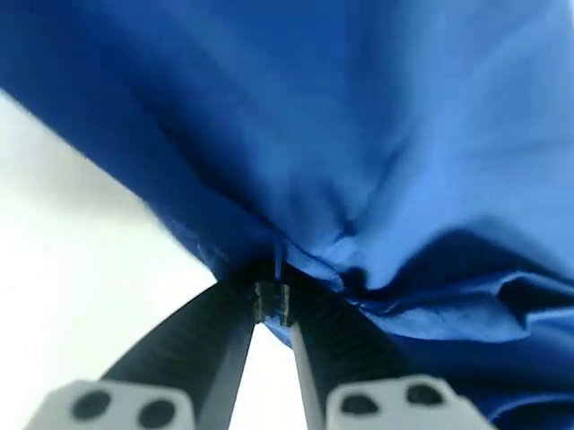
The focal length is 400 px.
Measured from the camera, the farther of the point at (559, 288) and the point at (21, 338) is the point at (21, 338).
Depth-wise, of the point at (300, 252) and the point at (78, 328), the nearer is the point at (300, 252).
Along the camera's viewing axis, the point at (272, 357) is 0.169 m out.
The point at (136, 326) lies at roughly 0.165 m from the camera.
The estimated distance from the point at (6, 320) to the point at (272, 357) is 0.111 m.
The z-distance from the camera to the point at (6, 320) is 0.167 m.
